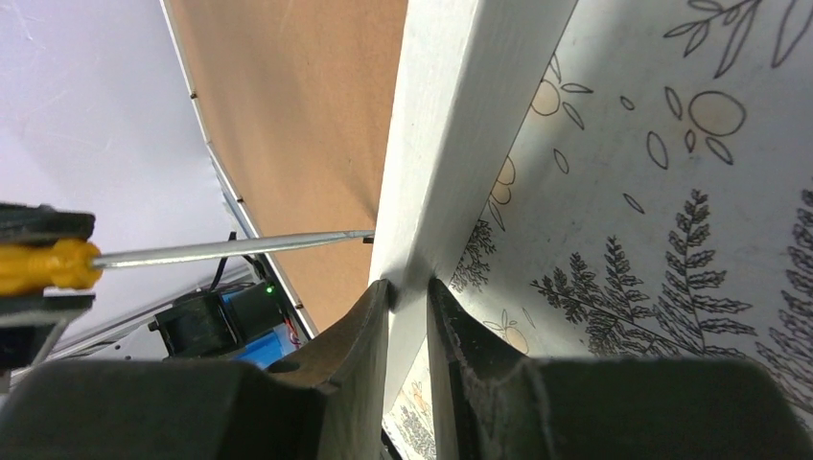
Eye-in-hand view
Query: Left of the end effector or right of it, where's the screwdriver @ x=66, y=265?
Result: left
